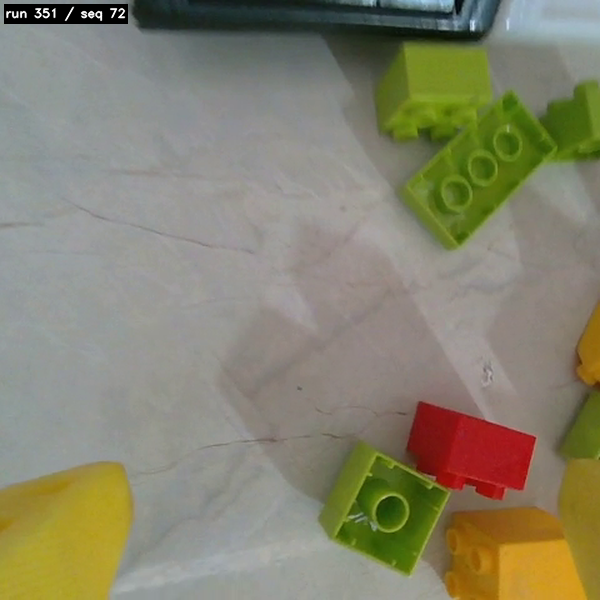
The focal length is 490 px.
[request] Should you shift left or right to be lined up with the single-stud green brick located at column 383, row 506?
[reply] right
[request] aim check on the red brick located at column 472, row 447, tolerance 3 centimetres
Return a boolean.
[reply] false
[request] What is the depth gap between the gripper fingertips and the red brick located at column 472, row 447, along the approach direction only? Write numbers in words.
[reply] six centimetres
